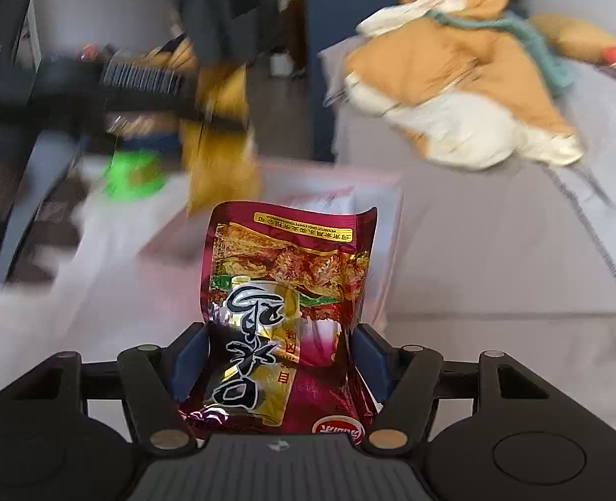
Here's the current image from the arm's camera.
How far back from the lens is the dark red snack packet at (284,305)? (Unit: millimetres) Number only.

122

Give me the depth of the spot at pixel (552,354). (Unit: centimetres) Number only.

36.3

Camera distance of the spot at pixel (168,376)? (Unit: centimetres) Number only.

8.5

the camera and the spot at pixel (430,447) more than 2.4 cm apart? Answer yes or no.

yes

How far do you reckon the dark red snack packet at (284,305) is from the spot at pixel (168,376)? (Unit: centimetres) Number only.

4.8

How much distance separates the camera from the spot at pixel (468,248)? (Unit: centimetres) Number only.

53.0

